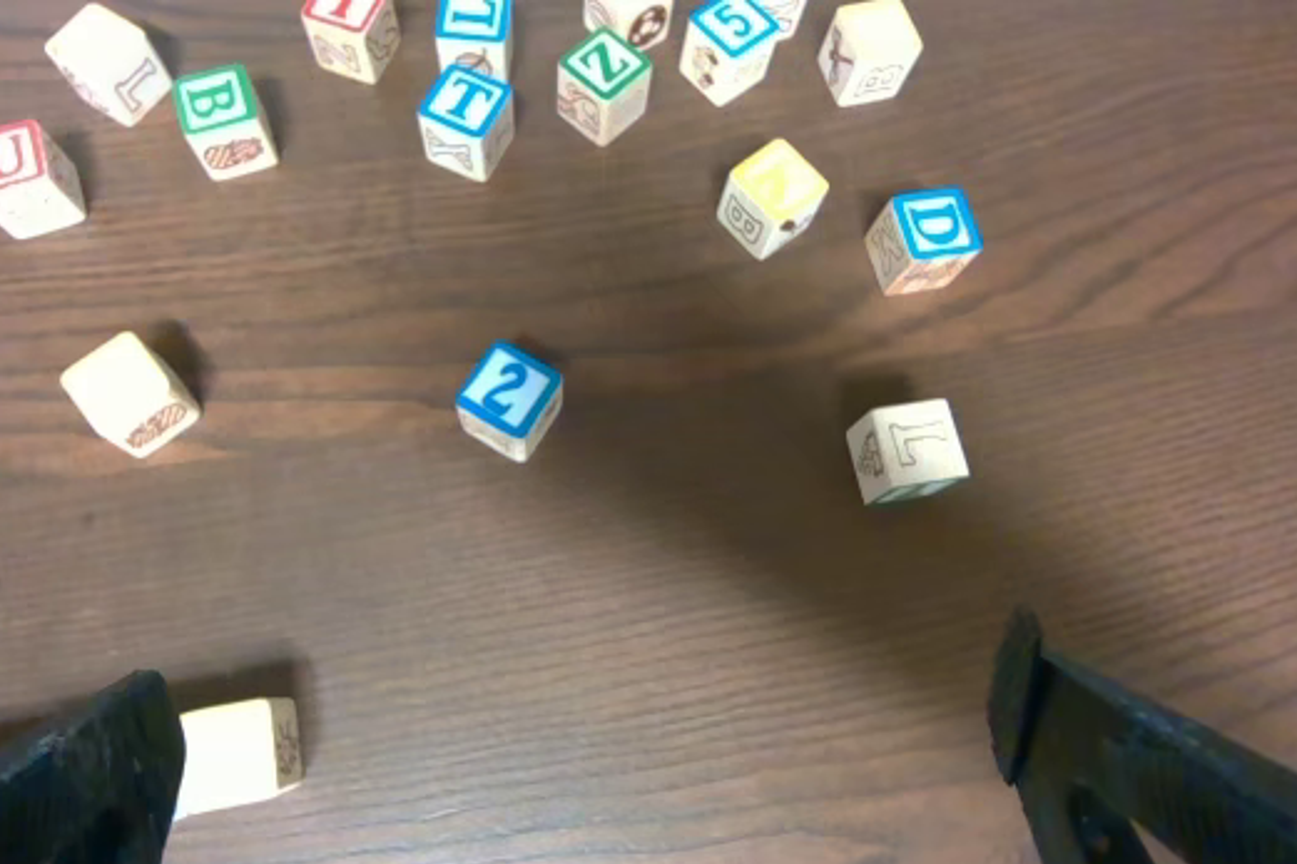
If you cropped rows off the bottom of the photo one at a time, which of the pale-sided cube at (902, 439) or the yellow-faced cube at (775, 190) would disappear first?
the pale-sided cube
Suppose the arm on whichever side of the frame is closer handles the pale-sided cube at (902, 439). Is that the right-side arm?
yes
